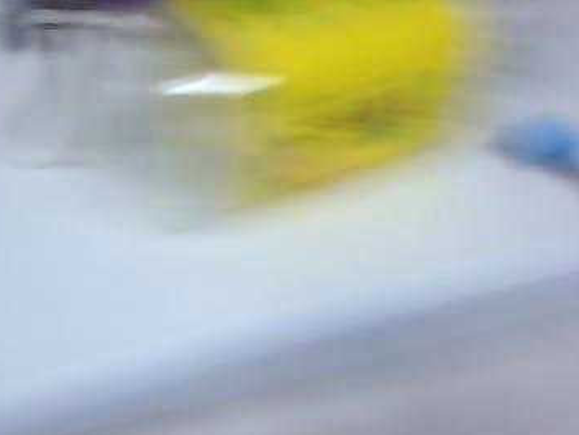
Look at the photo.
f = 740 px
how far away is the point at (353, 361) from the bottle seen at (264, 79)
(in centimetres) About 8.8 centimetres
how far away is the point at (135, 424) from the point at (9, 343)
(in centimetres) About 6.7 centimetres
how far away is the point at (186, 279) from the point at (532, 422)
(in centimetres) About 13.3 centimetres
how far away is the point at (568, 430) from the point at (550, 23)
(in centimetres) About 19.5 centimetres
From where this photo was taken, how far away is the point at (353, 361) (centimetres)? About 22.6 centimetres
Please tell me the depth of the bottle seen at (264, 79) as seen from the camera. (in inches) About 7.8 inches
